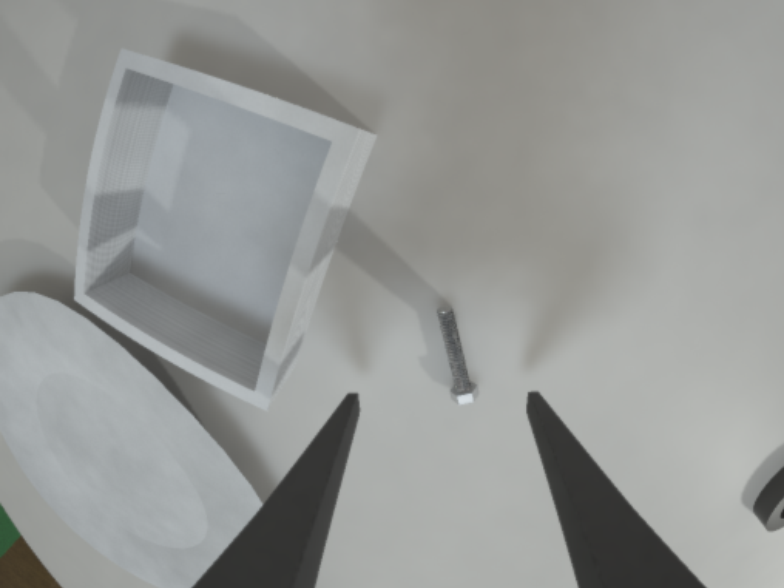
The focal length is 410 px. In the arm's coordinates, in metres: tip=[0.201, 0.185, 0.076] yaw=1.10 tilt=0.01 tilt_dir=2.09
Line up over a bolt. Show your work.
Bolt: pixel (456, 357)
Where the gripper would land: (442, 378)
Error right in the image ~ 0.004 m
Error up in the image ~ 0.013 m
Image right, in the arm's axes = (cos(yaw), sin(yaw)) = (cos(1.10), sin(1.10)) = (0.454, 0.891)
Image up, in the arm's axes = (-sin(yaw), cos(yaw)) = (-0.891, 0.454)
Move = error right * image right + error up * image up = 0.004 * (0.454, 0.891) + 0.013 * (-0.891, 0.454) = (-0.010, 0.009) m
Target = tip + move = (0.201, 0.185) + (-0.010, 0.009) = (0.191, 0.194) m
Distance to move = sqrt((-0.010)**2 + 0.009**2) = 0.013 m
Already lined up (within 0.02 m)? 0.013 < 0.02, so yes
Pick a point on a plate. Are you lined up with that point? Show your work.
Plate: pixel (114, 446)
Where the gripper would land: (442, 378)
Error right in the image ~ -0.182 m
Error up in the image ~ -0.063 m
Image right, in the arm's axes = (cos(yaw), sin(yaw)) = (cos(1.10), sin(1.10)) = (0.454, 0.891)
Image up, in the arm's axes = (-sin(yaw), cos(yaw)) = (-0.891, 0.454)
Move = error right * image right + error up * image up = -0.182 * (0.454, 0.891) + (-0.063) * (-0.891, 0.454) = (-0.026, -0.191) m
Target = tip + move = (0.201, 0.185) + (-0.026, -0.191) = (0.175, -0.006) m
Distance to move = sqrt((-0.026)**2 + (-0.191)**2) = 0.193 m
Lined up (within 0.02 m)? 0.193 >= 0.02, so no
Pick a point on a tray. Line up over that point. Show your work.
Tray: pixel (212, 221)
Where the gripper would land: (442, 378)
Error right in the image ~ -0.085 m
Error up in the image ~ 0.062 m
Image right, in the arm's axes = (cos(yaw), sin(yaw)) = (cos(1.10), sin(1.10)) = (0.454, 0.891)
Image up, in the arm's axes = (-sin(yaw), cos(yaw)) = (-0.891, 0.454)
Move = error right * image right + error up * image up = -0.085 * (0.454, 0.891) + 0.062 * (-0.891, 0.454) = (-0.094, -0.048) m
Target = tip + move = (0.201, 0.185) + (-0.094, -0.048) = (0.107, 0.137) m
Distance to move = sqrt((-0.094)**2 + (-0.048)**2) = 0.106 m
Already lined up (within 0.02 m)? 0.106 >= 0.02, so no
